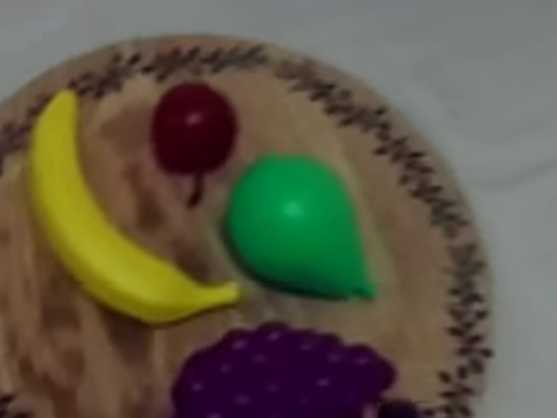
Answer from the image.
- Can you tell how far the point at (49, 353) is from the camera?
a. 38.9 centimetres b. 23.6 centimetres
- a
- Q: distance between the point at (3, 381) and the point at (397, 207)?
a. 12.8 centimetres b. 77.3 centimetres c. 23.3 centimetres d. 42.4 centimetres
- c
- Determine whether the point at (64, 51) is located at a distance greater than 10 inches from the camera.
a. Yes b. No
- a
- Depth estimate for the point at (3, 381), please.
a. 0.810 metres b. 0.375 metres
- b
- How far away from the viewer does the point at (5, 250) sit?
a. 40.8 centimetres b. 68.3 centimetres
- a
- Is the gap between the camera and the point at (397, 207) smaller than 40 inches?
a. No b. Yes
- b
